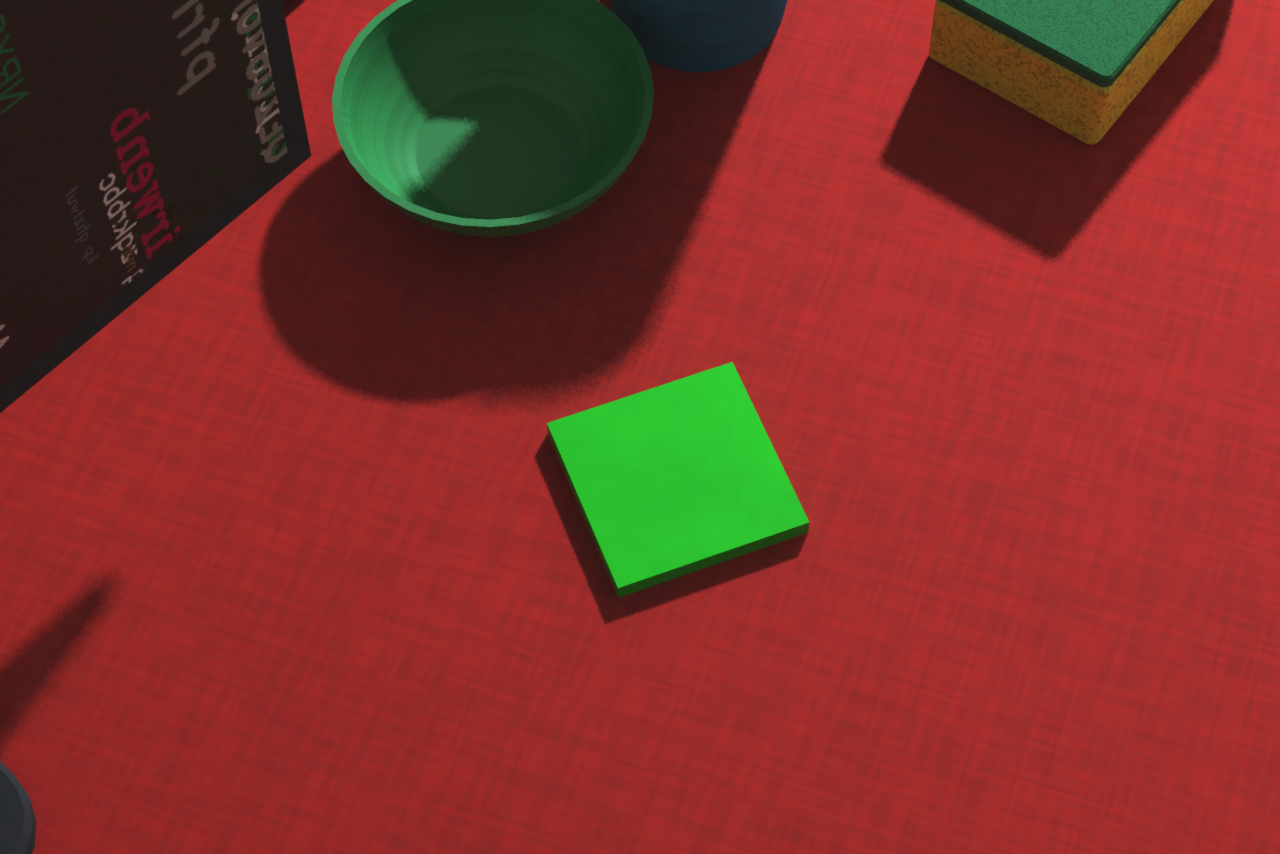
the tile located at [676, 479] range from camera	86 centimetres
depth to the point at [1253, 499]	86 centimetres
spatial distance the tile located at [676, 479] to the bowl located at [493, 110]	17 centimetres
distance camera to the bowl located at [493, 110]	94 centimetres
